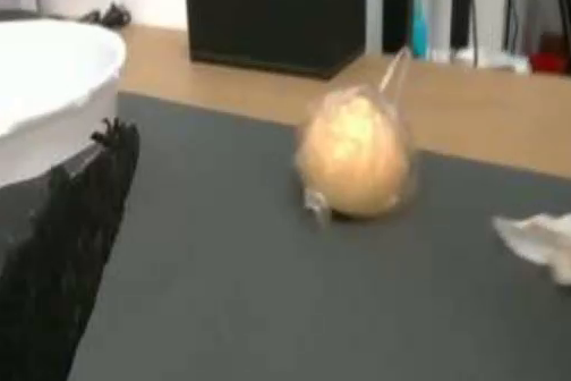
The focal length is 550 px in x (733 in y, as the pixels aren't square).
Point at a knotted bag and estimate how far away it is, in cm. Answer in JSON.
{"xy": [355, 154], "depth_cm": 37.4}
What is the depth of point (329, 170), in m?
0.376
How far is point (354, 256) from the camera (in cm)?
35.7
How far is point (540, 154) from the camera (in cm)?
47.4
